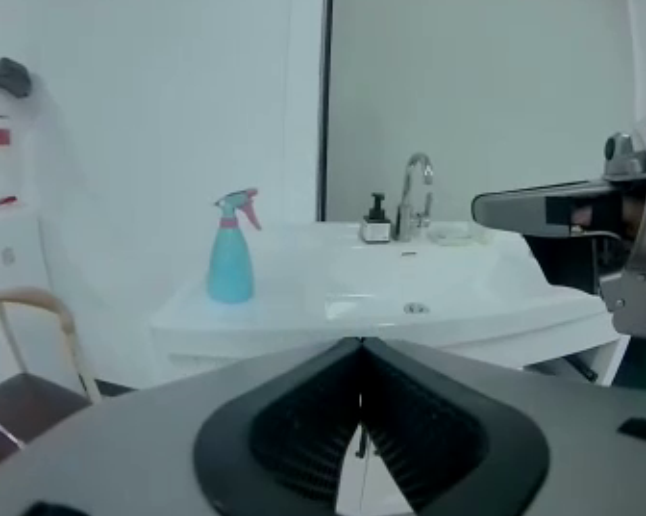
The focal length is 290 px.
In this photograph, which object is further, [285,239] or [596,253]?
[285,239]

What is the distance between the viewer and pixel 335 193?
99.0 centimetres

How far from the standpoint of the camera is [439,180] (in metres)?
0.97

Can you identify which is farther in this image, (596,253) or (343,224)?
(343,224)

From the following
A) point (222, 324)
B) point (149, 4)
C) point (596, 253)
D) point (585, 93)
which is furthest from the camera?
point (585, 93)

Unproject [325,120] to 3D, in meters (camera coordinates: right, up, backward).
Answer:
(0.003, 0.460, -0.901)

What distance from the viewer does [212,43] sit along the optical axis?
0.68m

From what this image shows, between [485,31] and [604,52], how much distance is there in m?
0.71

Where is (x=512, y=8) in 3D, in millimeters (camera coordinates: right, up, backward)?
(744, 953, -720)

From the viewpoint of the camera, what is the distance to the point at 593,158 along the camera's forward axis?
93.3 cm

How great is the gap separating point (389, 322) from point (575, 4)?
1582 millimetres

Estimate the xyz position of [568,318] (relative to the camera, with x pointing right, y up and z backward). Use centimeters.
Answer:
(44.7, -13.7, -44.1)

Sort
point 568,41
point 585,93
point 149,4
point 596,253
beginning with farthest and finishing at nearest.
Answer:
1. point 585,93
2. point 568,41
3. point 149,4
4. point 596,253

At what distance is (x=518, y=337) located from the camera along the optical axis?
1.497ft

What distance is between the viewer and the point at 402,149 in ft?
3.06

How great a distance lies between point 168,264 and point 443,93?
111.9 centimetres

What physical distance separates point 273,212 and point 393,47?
703mm

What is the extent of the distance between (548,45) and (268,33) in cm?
113.0

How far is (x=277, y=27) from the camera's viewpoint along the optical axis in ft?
2.18

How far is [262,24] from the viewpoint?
660 mm

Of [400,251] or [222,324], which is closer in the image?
[222,324]

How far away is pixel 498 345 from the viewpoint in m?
0.46

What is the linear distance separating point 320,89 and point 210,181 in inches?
16.91
